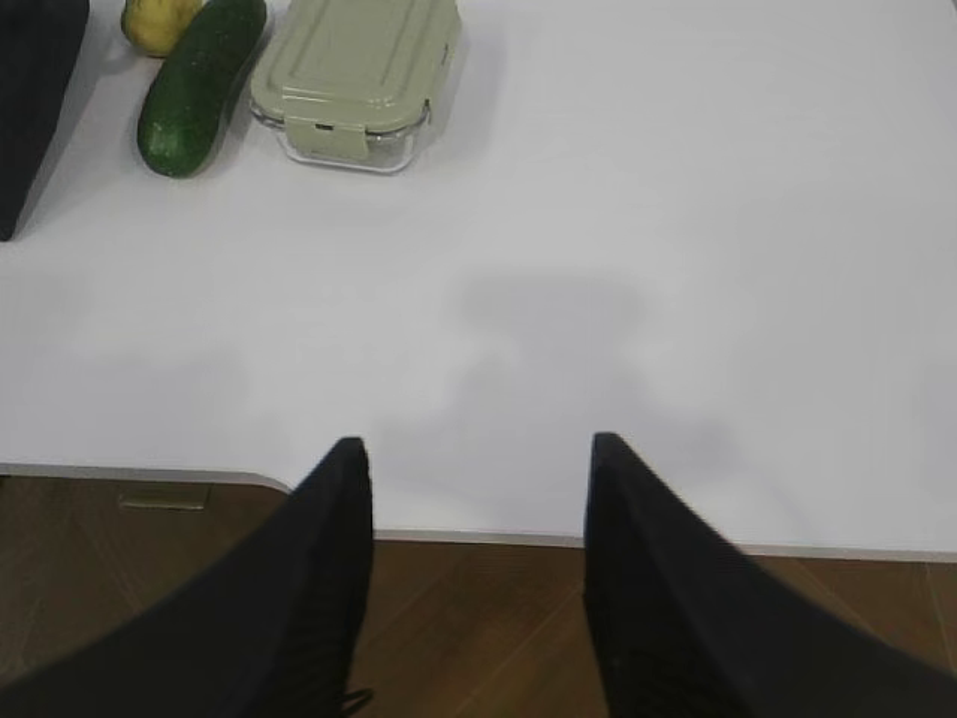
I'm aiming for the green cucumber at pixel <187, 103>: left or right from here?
left

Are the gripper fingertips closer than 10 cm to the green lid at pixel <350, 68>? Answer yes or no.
no

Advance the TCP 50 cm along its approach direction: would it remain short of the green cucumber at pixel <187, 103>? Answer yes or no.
no

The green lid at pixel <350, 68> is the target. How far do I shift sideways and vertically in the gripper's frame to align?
6.3 cm left; 3.7 cm up

